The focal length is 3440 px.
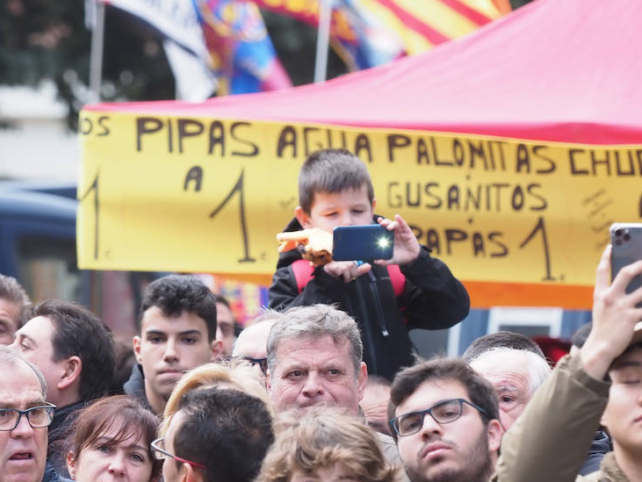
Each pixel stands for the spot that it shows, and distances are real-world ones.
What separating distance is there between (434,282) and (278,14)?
87.4 feet

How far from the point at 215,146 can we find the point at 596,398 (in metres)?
5.38

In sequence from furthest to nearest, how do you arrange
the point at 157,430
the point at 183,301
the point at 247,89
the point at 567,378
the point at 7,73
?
the point at 7,73 > the point at 247,89 > the point at 183,301 > the point at 157,430 > the point at 567,378

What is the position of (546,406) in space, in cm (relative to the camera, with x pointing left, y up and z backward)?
(-46, -34, -703)

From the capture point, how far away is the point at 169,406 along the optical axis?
818 centimetres

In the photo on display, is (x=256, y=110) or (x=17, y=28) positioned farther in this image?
(x=17, y=28)

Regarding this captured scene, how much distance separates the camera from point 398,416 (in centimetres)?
849

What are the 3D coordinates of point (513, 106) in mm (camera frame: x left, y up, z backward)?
(-684, 478, -12251)

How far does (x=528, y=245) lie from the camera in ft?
39.5

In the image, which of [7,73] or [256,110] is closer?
[256,110]

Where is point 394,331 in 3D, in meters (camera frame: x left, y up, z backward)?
(-0.23, -0.29, -10.86)

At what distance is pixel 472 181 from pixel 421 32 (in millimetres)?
10106

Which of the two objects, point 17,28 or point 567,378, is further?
point 17,28

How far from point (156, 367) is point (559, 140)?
159cm

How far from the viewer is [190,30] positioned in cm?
2497

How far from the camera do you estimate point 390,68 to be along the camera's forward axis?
44.0 feet

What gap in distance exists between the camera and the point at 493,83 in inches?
499

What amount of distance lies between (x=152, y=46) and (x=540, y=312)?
63.3 ft

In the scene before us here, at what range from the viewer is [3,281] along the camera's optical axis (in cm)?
1284

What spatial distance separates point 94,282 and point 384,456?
53.8 ft

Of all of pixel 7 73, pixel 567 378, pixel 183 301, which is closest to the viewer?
pixel 567 378

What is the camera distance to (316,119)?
484 inches

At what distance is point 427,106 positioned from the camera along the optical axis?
1244 cm
